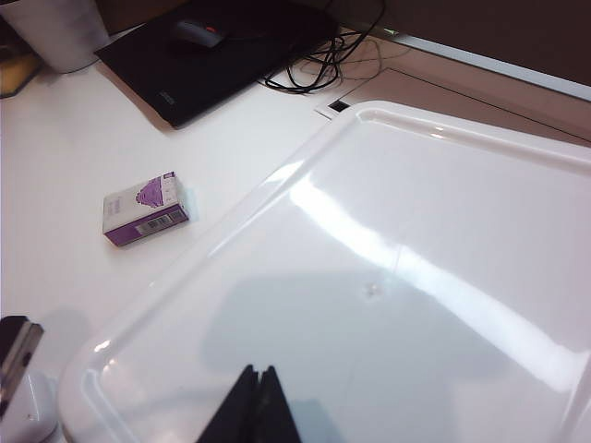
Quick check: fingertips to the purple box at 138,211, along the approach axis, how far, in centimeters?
27.6
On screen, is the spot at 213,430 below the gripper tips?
yes
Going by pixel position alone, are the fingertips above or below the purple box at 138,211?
below
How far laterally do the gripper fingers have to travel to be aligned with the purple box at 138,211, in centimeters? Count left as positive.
14.9
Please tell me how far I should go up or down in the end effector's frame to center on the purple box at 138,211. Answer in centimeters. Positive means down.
11.8
